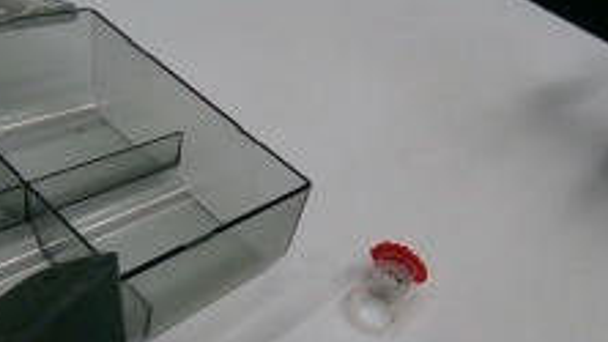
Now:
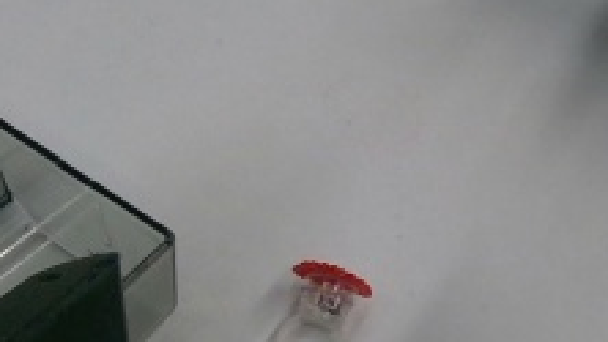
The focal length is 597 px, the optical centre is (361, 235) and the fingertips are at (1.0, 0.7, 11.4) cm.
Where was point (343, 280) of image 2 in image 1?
[409, 262]
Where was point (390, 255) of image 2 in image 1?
[440, 263]
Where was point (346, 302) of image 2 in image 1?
[408, 280]
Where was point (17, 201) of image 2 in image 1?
[182, 166]
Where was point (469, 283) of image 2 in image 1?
[498, 296]
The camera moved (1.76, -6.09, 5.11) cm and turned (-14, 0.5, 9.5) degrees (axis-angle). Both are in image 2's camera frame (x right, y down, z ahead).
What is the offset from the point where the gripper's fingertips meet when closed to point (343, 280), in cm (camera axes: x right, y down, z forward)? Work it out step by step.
Match in image 1: (409, 262)
Lens distortion: small
Without the rotation = (409, 262) rotated by (14, -0.5, -9.5) degrees = (396, 107)
Disparity in y = 107 − 280 = -173 px
Pixels from centre = 107 − 235 = -128 px
Depth = (focal length × move down − pixels from centre × move ahead) ÷ disparity = (597 × (-6.09) − (-128) × 5.11) ÷ (-173) = (-3635.73 − (-654.08)) ÷ (-173) = -2981.65 ÷ (-173) = 17.2 cm
Right of the camera = (x − centre x) × depth ÷ focal length = (343 − 361) × 17.2 ÷ 597 = -0.5 cm
Down from the camera = (y − centre y) × depth ÷ focal length = (280 − 235) × 17.2 ÷ 597 = 1.3 cm
From the fingertips = (right, down, depth) − fingertips = (-0.5, 1.3, 17.2) − (1.0, 0.7, 11.4) = (-1.5, 0.6, 5.8) cm
Between the fingers? no
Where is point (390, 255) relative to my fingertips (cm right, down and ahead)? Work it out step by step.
Match in image 1: (440, 263)
Lens distortion: small
Without the rotation = (440, 263) rotated by (14, -0.5, -9.5) degrees = (428, 103)
Disparity in y = 103 − 255 = -152 px
Pixels from centre = 103 − 235 = -132 px
Depth = (focal length × move down − pixels from centre × move ahead) ÷ disparity = (597 × (-6.09) − (-132) × 5.11) ÷ (-152) = (-3635.73 − (-674.52)) ÷ (-152) = -2961.21 ÷ (-152) = 19.5 cm
Right of the camera = (x − centre x) × depth ÷ focal length = (390 − 361) × 19.5 ÷ 597 = 0.9 cm
Down from the camera = (y − centre y) × depth ÷ focal length = (255 − 235) × 19.5 ÷ 597 = 0.7 cm
From the fingertips = (right, down, depth) − fingertips = (0.9, 0.7, 19.5) − (1.0, 0.7, 11.4) = (-0.1, 0.0, 8.1) cm
Between the fingers? no
